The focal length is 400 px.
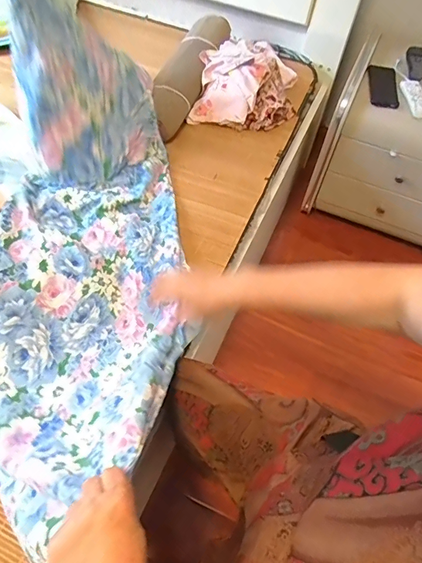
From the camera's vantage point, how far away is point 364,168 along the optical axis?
121.4 centimetres

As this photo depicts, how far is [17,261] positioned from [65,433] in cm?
32.4

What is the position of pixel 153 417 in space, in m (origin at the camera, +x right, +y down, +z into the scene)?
(-0.070, 0.167, 0.495)

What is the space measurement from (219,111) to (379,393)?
88.5 cm

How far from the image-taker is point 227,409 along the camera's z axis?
58.9 cm

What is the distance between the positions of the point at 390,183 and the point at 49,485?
3.803ft

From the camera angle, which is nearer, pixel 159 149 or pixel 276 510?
pixel 276 510

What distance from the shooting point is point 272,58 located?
115.2cm

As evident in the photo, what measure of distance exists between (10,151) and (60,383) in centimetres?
67.6

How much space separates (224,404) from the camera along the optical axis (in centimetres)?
59.4

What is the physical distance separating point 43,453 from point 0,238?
407mm

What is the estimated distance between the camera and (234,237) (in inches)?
34.48

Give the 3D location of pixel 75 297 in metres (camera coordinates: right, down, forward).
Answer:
(-0.243, 0.028, 0.718)

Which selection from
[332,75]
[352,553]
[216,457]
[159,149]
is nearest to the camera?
[352,553]

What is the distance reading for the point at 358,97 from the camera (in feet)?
3.604

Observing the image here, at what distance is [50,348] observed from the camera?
2.197ft

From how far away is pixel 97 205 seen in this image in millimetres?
867

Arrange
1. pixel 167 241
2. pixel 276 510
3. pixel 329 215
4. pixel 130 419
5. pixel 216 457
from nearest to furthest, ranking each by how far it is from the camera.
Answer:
1. pixel 276 510
2. pixel 130 419
3. pixel 216 457
4. pixel 167 241
5. pixel 329 215

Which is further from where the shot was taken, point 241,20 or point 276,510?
point 241,20

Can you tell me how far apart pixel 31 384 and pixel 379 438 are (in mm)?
526

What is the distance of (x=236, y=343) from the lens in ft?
3.942

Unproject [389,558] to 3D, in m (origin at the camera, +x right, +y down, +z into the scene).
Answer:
(0.101, 0.157, 0.228)
